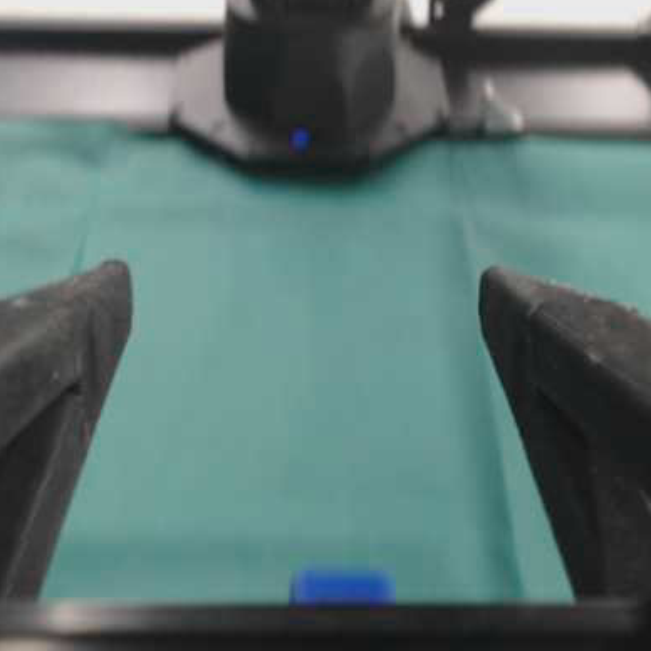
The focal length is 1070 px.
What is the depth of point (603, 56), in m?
0.87
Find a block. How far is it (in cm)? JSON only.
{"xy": [341, 586], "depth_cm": 40.7}
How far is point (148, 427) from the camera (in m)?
0.53
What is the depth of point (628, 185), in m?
0.71
